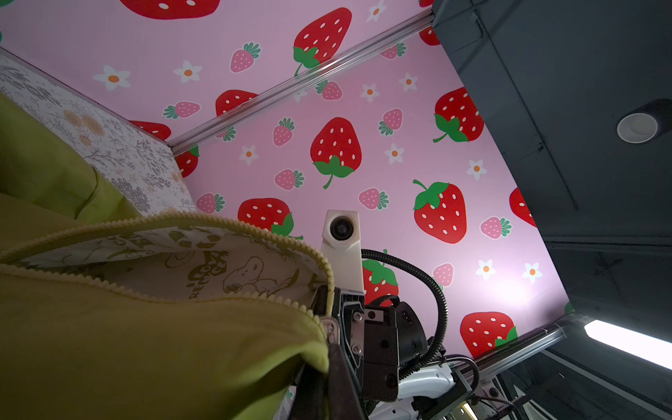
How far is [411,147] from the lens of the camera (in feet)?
2.491

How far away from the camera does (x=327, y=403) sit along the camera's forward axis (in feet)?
0.200

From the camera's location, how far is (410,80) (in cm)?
77.9

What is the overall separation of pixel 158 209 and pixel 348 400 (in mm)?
603

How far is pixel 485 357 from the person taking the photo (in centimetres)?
71.2

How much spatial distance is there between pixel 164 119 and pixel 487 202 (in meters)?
0.963

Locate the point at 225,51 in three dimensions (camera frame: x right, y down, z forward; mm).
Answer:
(-259, -344, 555)

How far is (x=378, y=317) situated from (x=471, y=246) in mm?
656

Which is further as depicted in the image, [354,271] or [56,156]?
[56,156]

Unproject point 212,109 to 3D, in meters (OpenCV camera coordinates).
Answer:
(-0.366, -0.274, 0.689)

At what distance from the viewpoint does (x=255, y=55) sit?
0.606 m

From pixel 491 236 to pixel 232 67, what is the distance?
2.824 feet

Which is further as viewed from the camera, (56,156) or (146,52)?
(146,52)

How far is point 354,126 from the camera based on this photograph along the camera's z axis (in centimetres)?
76.4

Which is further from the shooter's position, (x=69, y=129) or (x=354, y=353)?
(x=69, y=129)

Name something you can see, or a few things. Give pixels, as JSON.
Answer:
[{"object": "slider", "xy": [330, 324]}]

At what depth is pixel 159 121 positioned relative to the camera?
2.054 ft

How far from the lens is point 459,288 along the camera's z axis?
0.731 meters
